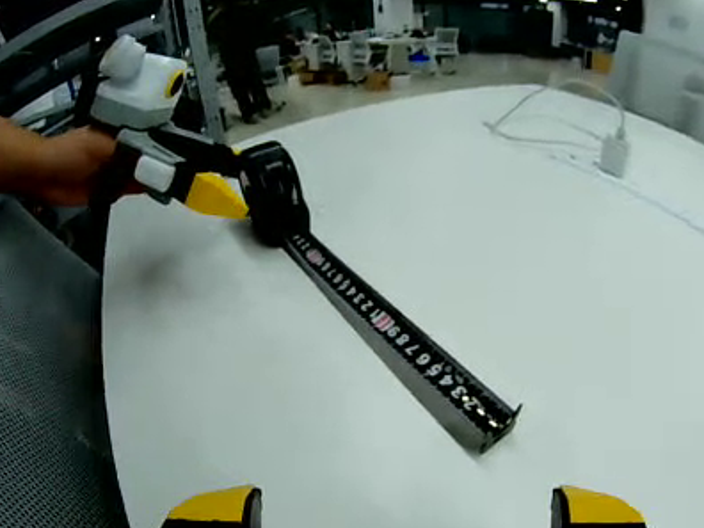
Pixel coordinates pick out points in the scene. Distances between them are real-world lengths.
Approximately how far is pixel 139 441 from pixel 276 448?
9.3 centimetres

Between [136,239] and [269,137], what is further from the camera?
[269,137]

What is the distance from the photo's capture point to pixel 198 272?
12.14 inches

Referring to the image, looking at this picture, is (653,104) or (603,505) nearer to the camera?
(603,505)

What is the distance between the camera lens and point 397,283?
0.258 metres

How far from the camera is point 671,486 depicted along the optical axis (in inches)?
4.31

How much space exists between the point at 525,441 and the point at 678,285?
0.640ft

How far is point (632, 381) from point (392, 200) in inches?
10.16

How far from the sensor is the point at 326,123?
1.985 feet

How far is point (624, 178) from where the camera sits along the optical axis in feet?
1.163

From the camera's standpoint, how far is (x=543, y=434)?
0.154 meters

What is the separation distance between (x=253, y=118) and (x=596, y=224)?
3669 mm

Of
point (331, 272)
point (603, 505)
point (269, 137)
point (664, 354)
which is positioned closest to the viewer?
point (603, 505)

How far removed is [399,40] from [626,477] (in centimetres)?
415.7

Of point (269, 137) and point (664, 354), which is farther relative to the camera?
point (269, 137)

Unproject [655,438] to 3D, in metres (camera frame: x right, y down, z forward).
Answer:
(0.156, 0.089, 0.133)

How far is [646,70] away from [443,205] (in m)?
0.998

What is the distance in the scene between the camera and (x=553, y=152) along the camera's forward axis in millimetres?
421

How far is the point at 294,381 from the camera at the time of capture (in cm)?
20.7

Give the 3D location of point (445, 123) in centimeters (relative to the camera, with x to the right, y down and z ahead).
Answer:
(13.5, -21.6, 53.2)

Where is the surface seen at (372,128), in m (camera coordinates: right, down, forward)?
(0.026, -0.204, 0.543)

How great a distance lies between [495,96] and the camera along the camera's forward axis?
26.51 inches

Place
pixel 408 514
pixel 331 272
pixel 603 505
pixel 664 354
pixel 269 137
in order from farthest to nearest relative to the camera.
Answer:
pixel 269 137 → pixel 331 272 → pixel 664 354 → pixel 408 514 → pixel 603 505
